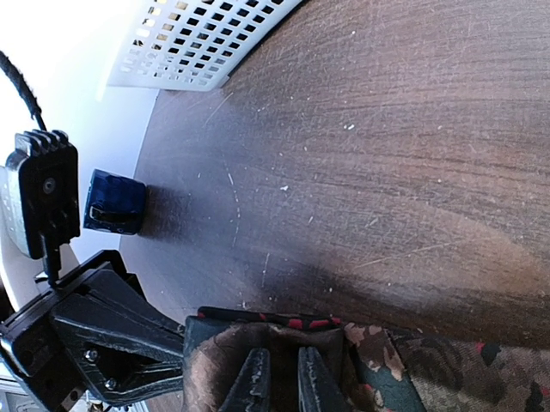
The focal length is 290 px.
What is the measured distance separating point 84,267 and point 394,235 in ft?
0.55

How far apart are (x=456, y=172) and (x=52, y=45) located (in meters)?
0.72

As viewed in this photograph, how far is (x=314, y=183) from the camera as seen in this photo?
0.14m

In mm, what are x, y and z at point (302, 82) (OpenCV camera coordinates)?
(13, -71, 161)

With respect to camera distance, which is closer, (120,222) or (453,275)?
(453,275)

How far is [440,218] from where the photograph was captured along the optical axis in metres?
0.09

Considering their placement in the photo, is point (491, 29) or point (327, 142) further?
point (327, 142)

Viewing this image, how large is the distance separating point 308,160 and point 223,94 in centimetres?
14.8

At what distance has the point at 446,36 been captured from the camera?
0.09m

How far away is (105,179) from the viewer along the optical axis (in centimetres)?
35.0

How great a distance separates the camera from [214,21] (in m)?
0.17

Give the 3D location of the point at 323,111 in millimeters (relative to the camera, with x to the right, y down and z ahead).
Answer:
(22, -47, 141)

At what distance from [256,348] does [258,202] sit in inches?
3.71

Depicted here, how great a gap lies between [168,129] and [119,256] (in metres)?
0.26

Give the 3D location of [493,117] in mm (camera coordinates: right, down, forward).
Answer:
(70, -29, 75)

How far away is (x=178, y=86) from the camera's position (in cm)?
23.3

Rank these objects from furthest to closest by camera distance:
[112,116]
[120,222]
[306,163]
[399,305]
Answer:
[112,116] → [120,222] → [306,163] → [399,305]

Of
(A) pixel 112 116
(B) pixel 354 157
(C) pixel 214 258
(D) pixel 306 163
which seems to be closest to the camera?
(B) pixel 354 157

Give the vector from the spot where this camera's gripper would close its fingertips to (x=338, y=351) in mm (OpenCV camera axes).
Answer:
(20, -2, 2)

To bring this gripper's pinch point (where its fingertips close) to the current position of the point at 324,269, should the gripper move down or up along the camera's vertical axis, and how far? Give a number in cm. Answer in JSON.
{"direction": "up", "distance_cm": 2.7}

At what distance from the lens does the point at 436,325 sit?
0.257ft

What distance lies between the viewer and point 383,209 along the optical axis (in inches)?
4.11

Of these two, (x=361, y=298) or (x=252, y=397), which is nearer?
(x=252, y=397)

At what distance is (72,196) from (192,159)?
166mm

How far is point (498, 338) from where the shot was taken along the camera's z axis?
0.201 ft

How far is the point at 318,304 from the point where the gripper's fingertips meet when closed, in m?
0.03

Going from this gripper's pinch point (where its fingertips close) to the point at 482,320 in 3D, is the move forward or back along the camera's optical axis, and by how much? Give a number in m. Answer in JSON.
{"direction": "back", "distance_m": 0.025}
